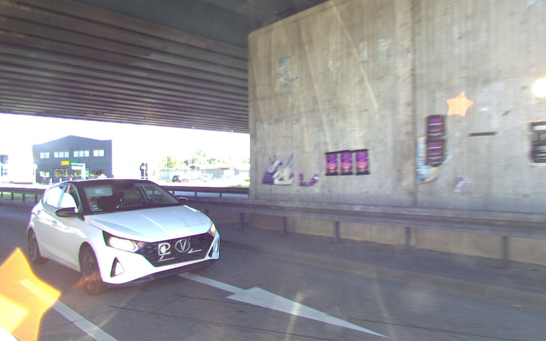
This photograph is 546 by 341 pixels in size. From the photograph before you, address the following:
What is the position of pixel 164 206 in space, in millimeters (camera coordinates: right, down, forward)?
(-1784, 579, 5930)

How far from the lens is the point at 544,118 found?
461 cm

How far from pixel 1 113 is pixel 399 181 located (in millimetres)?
22702

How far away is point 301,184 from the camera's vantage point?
754 cm

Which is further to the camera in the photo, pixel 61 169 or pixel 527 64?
pixel 61 169

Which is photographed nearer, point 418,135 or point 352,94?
point 418,135

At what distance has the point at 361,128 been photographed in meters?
6.55

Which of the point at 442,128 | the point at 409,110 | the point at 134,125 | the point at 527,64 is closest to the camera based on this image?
the point at 527,64

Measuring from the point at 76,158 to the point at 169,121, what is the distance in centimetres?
4942

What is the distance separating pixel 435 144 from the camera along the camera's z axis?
560cm

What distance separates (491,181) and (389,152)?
166 cm

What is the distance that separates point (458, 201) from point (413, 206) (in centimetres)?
99

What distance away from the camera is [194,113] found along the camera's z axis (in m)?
21.2

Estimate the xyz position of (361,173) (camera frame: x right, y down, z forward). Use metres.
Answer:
(1.66, 0.05, 6.52)

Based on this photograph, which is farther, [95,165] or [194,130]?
[95,165]

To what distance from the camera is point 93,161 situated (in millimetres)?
62519

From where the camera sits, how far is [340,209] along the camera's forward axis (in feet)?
19.5

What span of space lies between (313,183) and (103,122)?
2062cm

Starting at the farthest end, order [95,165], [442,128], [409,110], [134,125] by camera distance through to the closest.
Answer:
[95,165]
[134,125]
[409,110]
[442,128]

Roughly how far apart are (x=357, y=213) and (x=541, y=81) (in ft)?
10.2

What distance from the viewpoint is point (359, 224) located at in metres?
6.55

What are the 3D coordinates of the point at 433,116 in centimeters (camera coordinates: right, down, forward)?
(261, -86, 563)

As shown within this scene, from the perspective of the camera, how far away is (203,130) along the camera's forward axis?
2823 cm
